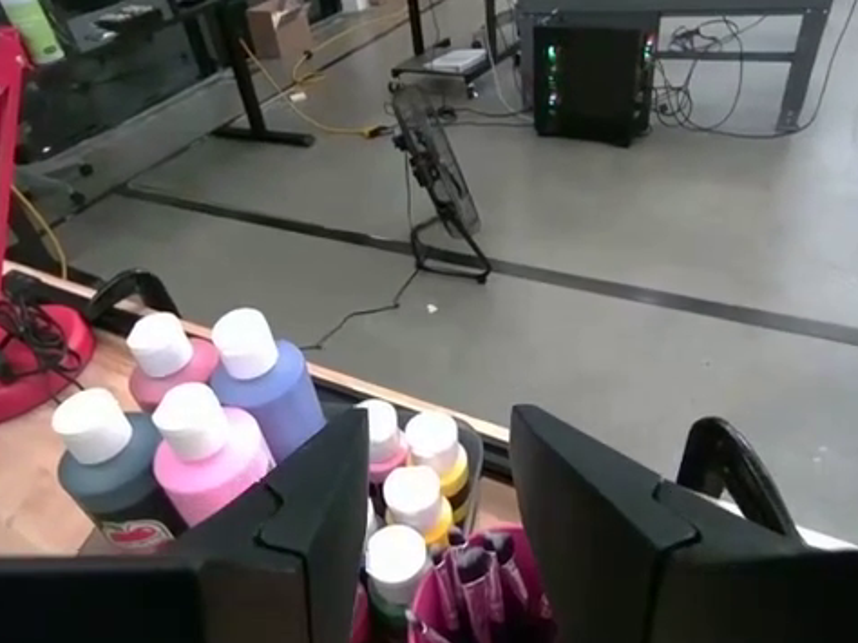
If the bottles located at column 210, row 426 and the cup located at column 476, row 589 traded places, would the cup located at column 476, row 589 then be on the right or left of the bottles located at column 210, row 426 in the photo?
left
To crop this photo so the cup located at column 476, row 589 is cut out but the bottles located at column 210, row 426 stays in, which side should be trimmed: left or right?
right
